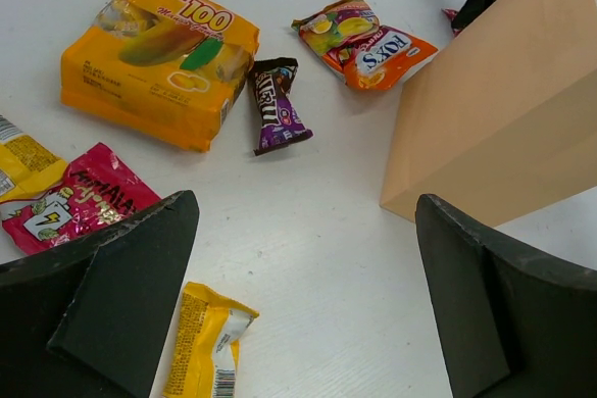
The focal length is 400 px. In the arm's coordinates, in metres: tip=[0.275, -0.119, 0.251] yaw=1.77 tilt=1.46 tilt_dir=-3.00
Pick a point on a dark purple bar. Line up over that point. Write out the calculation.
Dark purple bar: pixel (276, 105)
Where the gripper would land: (198, 309)
Offset right in the image: about 0.044 m
Offset up in the image: about 0.205 m
Image right, in the arm's axes = (cos(yaw), sin(yaw)) = (cos(1.77), sin(1.77)) = (-0.198, 0.980)
Image up, in the arm's axes = (-sin(yaw), cos(yaw)) = (-0.980, -0.198)
Move = offset right * image right + offset up * image up = 0.044 * (-0.198, 0.980) + 0.205 * (-0.980, -0.198) = (-0.210, 0.003) m
New position = tip + move = (0.275, -0.119) + (-0.210, 0.003) = (0.065, -0.116) m
Distance to move = sqrt((-0.210)^2 + 0.003^2) = 0.210 m
Lined up already (within 0.02 m)? 0.210 >= 0.02, so no
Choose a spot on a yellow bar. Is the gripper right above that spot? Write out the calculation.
Yellow bar: pixel (209, 352)
Where the gripper would land: (198, 309)
Offset right in the image: about 0.013 m
Offset up in the image: about -0.030 m
Image right, in the arm's axes = (cos(yaw), sin(yaw)) = (cos(1.77), sin(1.77)) = (-0.198, 0.980)
Image up, in the arm's axes = (-sin(yaw), cos(yaw)) = (-0.980, -0.198)
Move = offset right * image right + offset up * image up = 0.013 * (-0.198, 0.980) + (-0.030) * (-0.980, -0.198) = (0.027, 0.019) m
New position = tip + move = (0.275, -0.119) + (0.027, 0.019) = (0.302, -0.100) m
Distance to move = sqrt(0.027^2 + 0.019^2) = 0.033 m
Lined up (within 0.02 m)? 0.033 >= 0.02, so no
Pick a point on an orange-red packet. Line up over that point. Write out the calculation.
Orange-red packet: pixel (365, 41)
Where the gripper would land: (198, 309)
Offset right in the image: about 0.151 m
Offset up in the image: about 0.335 m
Image right, in the arm's axes = (cos(yaw), sin(yaw)) = (cos(1.77), sin(1.77)) = (-0.198, 0.980)
Image up, in the arm's axes = (-sin(yaw), cos(yaw)) = (-0.980, -0.198)
Move = offset right * image right + offset up * image up = 0.151 * (-0.198, 0.980) + 0.335 * (-0.980, -0.198) = (-0.358, 0.082) m
New position = tip + move = (0.275, -0.119) + (-0.358, 0.082) = (-0.083, -0.037) m
Distance to move = sqrt((-0.358)^2 + 0.082^2) = 0.367 m
Lined up already (within 0.02 m)? 0.367 >= 0.02, so no
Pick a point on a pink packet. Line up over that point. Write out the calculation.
Pink packet: pixel (71, 209)
Where the gripper would land: (198, 309)
Offset right in the image: about -0.110 m
Offset up in the image: about 0.066 m
Image right, in the arm's axes = (cos(yaw), sin(yaw)) = (cos(1.77), sin(1.77)) = (-0.198, 0.980)
Image up, in the arm's axes = (-sin(yaw), cos(yaw)) = (-0.980, -0.198)
Move = offset right * image right + offset up * image up = -0.110 * (-0.198, 0.980) + 0.066 * (-0.980, -0.198) = (-0.043, -0.121) m
New position = tip + move = (0.275, -0.119) + (-0.043, -0.121) = (0.232, -0.240) m
Distance to move = sqrt((-0.043)^2 + (-0.121)^2) = 0.128 m
Lined up already (within 0.02 m)? 0.128 >= 0.02, so no
